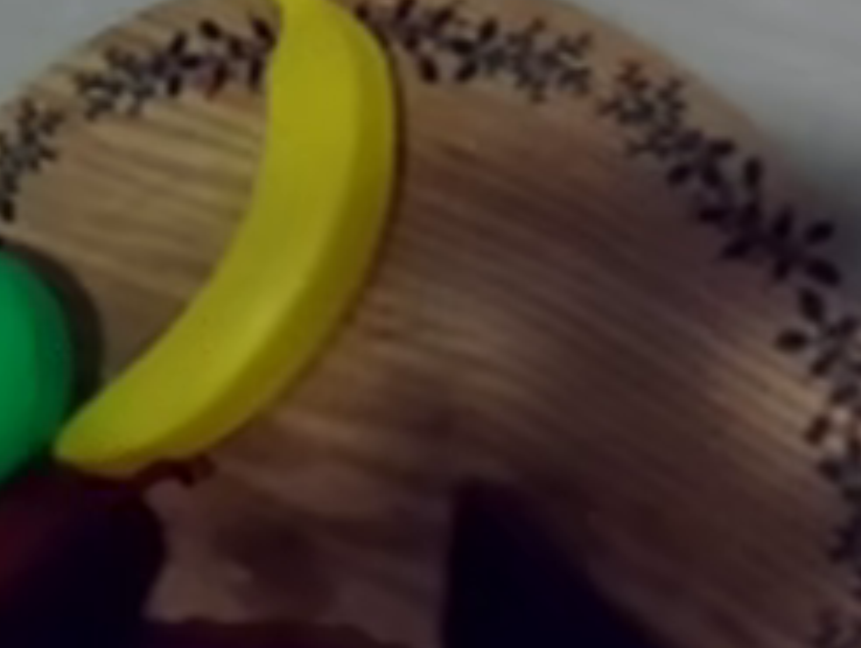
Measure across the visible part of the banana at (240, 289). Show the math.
Real span ~ 12.1 cm
Edge pixels: (171, 457), (354, 18)
Apparent span = sqrt((354 - 171)**2 + (457 - 18)**2) = 476 px
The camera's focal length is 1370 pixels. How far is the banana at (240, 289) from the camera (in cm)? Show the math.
Distance = focal length * real span / apparent span = 1370 * 12.1 / 476 = 34.8 cm
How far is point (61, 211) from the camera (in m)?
0.39
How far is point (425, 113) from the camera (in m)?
0.36
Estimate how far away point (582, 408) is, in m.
0.34
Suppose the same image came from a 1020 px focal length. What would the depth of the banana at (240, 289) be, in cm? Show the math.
Distance = focal length * real span / apparent span = 1020 * 12.1 / 476 = 25.9 cm
